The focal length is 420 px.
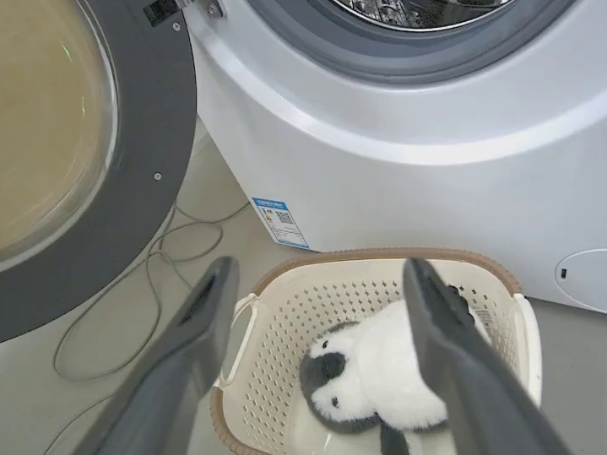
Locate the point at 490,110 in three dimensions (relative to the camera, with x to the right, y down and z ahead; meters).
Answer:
(0.167, -0.105, 0.371)

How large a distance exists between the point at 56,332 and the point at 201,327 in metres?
0.918

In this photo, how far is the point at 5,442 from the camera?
2.213 ft

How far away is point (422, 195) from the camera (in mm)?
466

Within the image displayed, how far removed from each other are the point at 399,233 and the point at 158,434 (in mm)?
494

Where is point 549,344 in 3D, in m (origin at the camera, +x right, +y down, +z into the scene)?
(0.295, 0.141, 0.483)

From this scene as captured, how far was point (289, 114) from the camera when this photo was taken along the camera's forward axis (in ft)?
1.608

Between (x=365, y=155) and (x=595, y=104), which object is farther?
(x=365, y=155)

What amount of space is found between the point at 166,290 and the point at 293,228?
1.035ft

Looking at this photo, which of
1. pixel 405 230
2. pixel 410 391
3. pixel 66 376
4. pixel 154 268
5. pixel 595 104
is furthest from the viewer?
pixel 154 268

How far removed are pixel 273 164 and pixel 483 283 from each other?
1.009ft

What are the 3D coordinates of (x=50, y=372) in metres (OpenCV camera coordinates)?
(-0.472, 0.270, 0.762)

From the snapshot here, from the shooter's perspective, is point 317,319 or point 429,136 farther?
point 317,319

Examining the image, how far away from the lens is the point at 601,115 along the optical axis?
31.0 centimetres

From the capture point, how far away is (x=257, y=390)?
475 millimetres

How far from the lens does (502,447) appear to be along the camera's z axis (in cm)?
6.3

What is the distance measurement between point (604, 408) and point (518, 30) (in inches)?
15.33

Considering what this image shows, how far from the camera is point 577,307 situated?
502 millimetres

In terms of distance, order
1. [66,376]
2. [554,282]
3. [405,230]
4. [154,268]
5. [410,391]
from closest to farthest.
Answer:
[410,391] < [554,282] < [405,230] < [66,376] < [154,268]

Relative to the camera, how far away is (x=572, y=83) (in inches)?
12.59

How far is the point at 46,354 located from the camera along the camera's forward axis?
0.802 metres

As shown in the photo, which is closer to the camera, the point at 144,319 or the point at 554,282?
the point at 554,282

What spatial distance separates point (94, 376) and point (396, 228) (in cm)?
57.8
